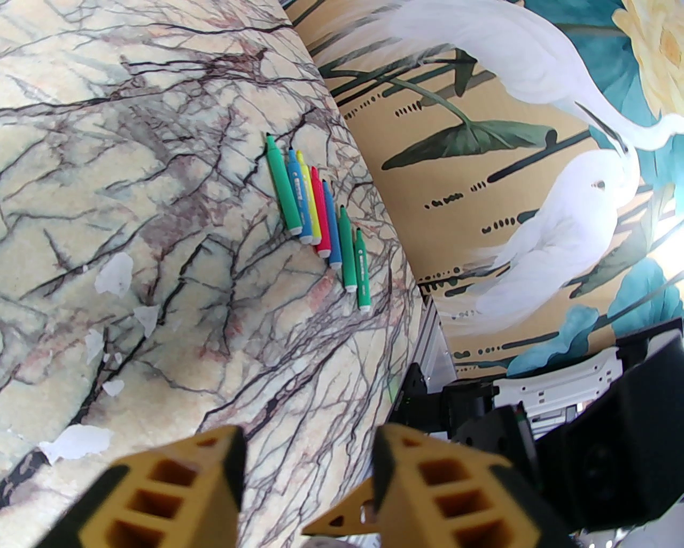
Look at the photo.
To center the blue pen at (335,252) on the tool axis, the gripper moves 0.05 m to the right and 0.10 m down.
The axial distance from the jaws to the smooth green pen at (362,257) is 0.37 m.
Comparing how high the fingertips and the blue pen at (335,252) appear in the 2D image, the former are lower.
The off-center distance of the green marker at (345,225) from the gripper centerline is 0.07 m to the right.
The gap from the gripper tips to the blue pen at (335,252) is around 0.35 m.
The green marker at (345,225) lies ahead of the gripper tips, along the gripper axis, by 0.38 m.
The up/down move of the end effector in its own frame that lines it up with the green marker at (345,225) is 0.09 m down.
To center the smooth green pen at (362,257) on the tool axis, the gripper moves 0.09 m to the right and 0.13 m down.
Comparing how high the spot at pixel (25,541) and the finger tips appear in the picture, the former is lower.
